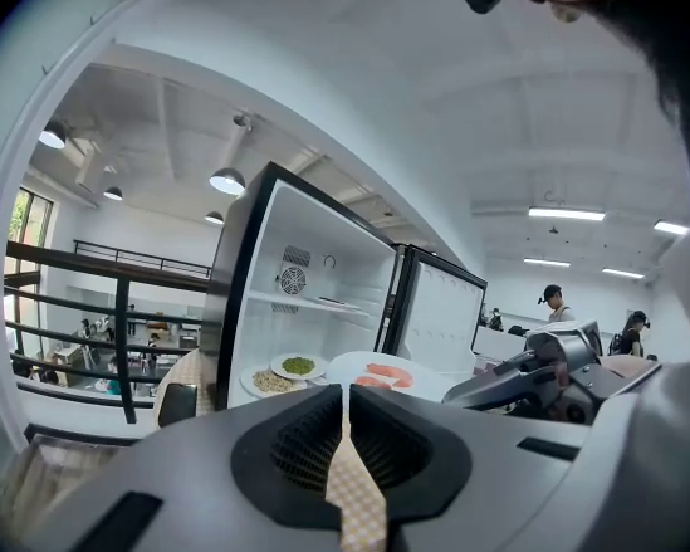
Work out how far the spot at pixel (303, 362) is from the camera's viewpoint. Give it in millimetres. 480 millimetres
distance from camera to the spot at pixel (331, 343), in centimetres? 62.1 centimetres
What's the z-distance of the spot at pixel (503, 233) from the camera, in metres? 4.068 metres
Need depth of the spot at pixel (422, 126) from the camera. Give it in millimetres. 2147 millimetres
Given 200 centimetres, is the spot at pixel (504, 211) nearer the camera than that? nope
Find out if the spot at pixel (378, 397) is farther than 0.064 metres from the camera yep
